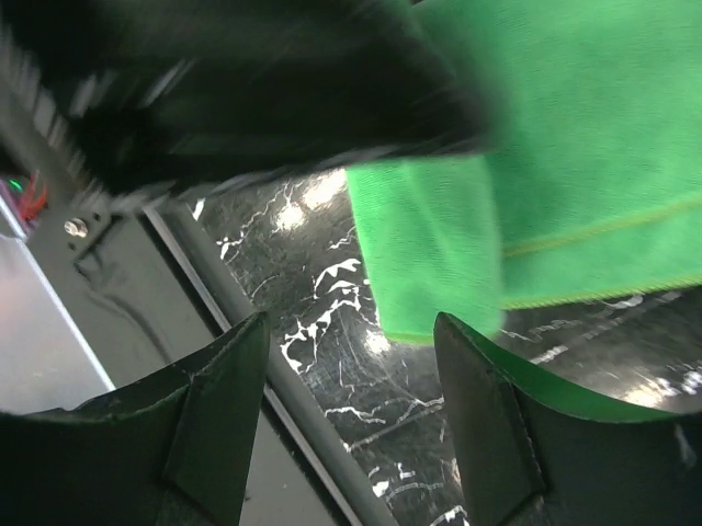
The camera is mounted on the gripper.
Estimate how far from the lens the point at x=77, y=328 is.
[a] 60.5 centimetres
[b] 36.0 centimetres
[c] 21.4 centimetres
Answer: b
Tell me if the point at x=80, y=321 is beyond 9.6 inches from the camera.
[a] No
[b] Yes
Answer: b
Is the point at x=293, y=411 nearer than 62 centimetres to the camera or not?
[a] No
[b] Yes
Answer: b
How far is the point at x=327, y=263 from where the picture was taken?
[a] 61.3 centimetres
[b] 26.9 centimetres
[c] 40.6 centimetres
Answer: b
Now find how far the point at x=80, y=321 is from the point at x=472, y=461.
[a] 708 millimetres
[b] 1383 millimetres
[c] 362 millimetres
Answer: c
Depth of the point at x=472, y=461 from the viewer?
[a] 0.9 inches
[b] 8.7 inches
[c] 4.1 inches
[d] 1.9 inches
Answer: c
